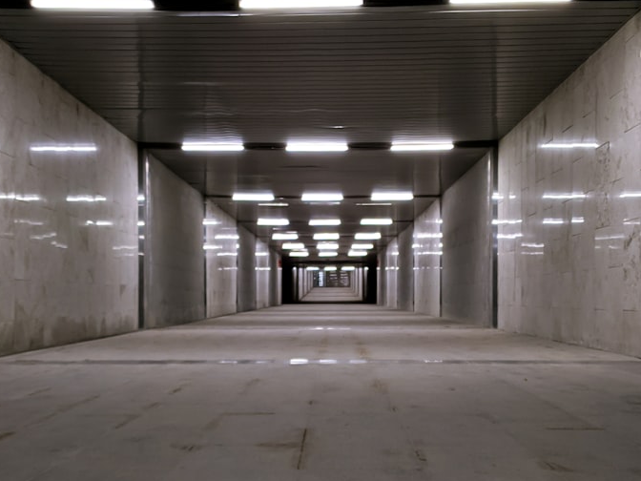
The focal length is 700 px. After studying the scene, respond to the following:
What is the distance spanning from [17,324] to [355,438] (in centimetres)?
781

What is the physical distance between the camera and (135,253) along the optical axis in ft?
56.3

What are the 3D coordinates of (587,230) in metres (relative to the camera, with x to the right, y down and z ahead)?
(4.35, -0.16, 11.40)

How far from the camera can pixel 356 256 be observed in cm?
6212

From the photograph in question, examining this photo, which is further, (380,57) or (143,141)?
(143,141)

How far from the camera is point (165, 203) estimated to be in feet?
65.8

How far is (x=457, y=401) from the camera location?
612cm

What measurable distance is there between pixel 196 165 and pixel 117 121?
4911 millimetres

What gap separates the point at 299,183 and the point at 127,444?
60.9 ft

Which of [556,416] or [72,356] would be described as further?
[72,356]

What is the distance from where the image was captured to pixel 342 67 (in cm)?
1138

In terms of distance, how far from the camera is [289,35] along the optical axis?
996 cm

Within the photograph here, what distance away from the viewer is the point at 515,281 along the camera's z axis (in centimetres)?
1604

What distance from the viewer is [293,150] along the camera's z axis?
1770 centimetres

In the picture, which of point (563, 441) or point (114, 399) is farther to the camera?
point (114, 399)

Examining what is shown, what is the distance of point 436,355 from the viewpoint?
10.4 m

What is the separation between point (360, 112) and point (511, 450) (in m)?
10.7

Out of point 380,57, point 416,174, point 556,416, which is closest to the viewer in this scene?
point 556,416

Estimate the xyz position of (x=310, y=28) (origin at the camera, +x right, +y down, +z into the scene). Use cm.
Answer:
(-14, -295, 966)

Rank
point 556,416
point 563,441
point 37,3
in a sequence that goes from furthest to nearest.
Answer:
point 37,3, point 556,416, point 563,441

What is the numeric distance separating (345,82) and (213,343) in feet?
17.6

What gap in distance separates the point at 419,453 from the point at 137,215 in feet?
46.9

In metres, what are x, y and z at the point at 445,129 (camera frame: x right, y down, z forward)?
(2.88, -2.55, 16.01)
